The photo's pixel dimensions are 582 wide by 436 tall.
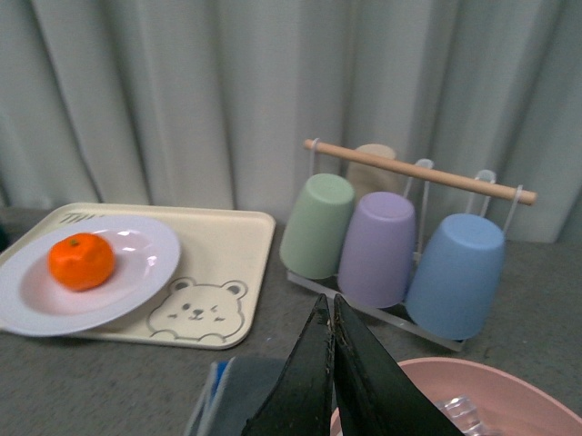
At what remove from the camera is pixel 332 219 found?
37.1 cm

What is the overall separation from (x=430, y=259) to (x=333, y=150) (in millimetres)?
183

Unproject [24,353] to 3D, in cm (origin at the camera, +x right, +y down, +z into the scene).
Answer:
(-29.3, 14.4, 39.3)

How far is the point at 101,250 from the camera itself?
460 millimetres

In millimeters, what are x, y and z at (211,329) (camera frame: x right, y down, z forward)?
(-93, 124, 421)

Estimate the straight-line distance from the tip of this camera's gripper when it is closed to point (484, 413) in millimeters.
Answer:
258

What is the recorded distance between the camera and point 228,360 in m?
0.388

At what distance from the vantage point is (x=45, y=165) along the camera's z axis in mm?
591

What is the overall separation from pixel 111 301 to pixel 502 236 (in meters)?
0.442

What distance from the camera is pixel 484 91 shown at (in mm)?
478

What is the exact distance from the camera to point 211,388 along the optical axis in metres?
0.340

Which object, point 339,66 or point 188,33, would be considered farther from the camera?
point 339,66

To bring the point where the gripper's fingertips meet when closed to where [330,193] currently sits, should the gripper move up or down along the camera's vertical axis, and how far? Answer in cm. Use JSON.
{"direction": "up", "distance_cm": 5.2}

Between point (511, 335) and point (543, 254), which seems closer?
point (511, 335)

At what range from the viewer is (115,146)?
55.3cm

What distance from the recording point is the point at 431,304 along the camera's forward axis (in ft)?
1.124

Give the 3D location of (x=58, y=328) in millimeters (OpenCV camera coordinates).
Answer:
(-245, 111, 378)

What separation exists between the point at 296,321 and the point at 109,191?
0.394 m

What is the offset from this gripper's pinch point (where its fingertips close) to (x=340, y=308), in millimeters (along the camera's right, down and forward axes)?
(5, -1, -8)

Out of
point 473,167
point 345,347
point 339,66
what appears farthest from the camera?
point 473,167

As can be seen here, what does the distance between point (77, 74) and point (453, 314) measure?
538mm

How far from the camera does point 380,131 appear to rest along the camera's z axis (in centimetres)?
51.9

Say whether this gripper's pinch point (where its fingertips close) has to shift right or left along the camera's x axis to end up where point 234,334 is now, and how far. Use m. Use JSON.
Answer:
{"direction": "left", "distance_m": 0.073}

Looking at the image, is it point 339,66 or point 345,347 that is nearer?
point 345,347

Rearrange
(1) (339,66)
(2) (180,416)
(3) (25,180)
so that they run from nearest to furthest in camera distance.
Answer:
(2) (180,416) → (1) (339,66) → (3) (25,180)

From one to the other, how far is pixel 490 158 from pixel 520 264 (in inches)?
6.47

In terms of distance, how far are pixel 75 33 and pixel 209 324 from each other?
400 mm
